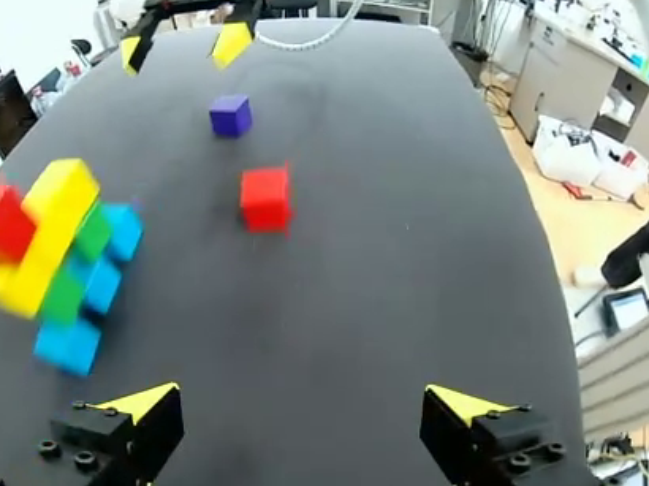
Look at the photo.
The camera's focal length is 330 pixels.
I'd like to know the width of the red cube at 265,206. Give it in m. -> 0.03 m
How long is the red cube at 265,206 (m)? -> 0.04 m
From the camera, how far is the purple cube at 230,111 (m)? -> 0.28 m
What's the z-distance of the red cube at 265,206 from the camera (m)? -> 0.22 m
